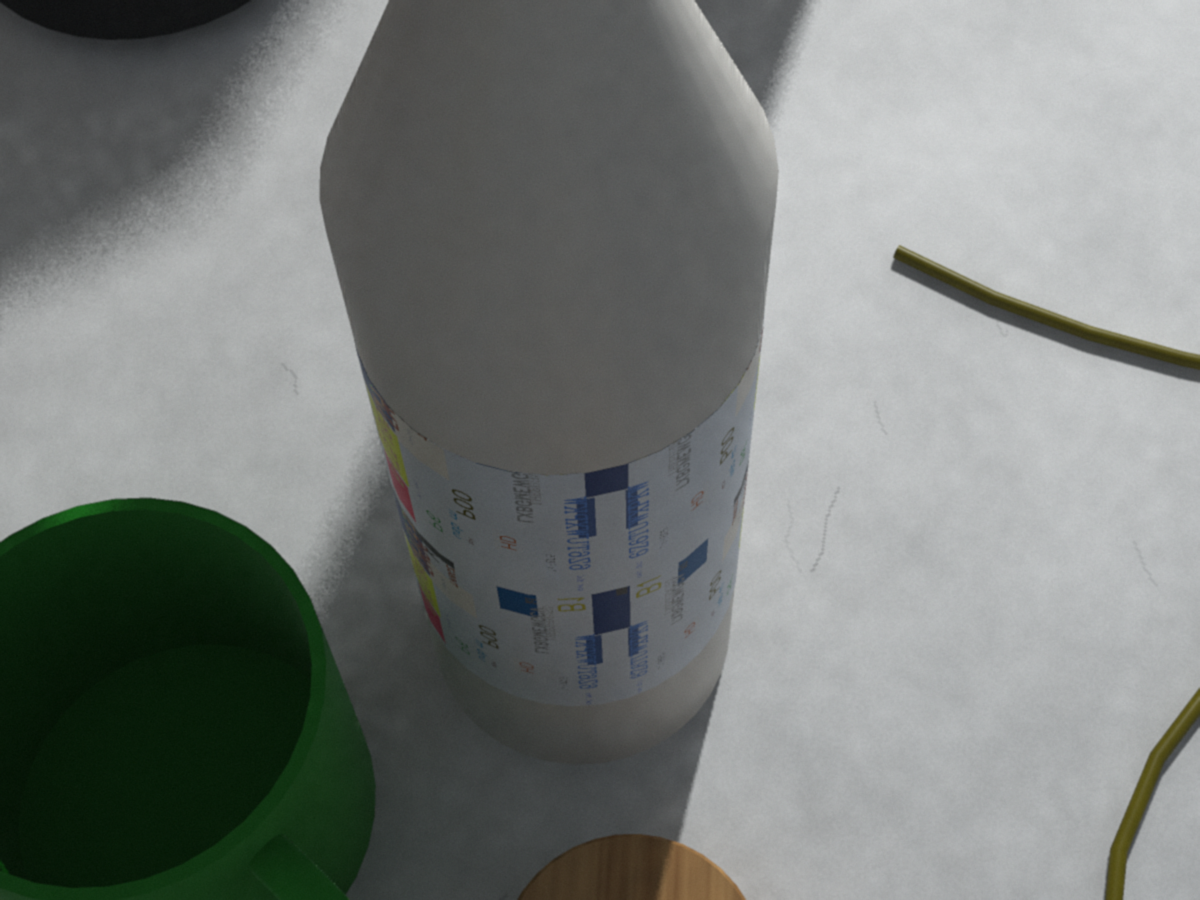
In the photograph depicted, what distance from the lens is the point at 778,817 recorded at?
43.1 centimetres

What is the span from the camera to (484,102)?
25.1 cm

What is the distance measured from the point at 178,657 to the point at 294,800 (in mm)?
101

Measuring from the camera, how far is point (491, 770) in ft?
1.439

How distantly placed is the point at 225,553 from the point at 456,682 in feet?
0.219

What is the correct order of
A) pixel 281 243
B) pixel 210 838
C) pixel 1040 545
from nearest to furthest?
pixel 210 838 < pixel 1040 545 < pixel 281 243

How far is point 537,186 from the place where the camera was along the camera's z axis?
0.257 metres

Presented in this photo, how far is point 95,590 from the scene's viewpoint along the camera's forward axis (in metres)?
0.415

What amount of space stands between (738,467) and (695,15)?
0.357 feet

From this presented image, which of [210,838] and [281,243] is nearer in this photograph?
[210,838]

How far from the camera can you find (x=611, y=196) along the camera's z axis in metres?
0.261

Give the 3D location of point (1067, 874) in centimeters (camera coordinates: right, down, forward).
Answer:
(11.1, 10.1, 42.3)

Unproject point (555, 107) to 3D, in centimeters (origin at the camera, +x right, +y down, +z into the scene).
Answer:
(-0.6, -4.8, 25.0)

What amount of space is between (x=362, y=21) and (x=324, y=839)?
0.277 metres

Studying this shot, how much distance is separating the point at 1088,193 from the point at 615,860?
0.813 feet

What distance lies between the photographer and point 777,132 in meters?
0.534

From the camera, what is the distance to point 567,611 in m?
0.358

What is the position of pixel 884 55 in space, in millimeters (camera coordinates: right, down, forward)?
(87, -121, 548)

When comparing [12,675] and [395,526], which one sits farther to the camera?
[395,526]

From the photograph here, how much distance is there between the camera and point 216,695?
1.461 ft

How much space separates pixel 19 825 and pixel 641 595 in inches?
6.91

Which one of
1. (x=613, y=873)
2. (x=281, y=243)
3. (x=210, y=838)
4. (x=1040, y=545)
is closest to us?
(x=613, y=873)

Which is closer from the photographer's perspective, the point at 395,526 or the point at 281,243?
the point at 395,526
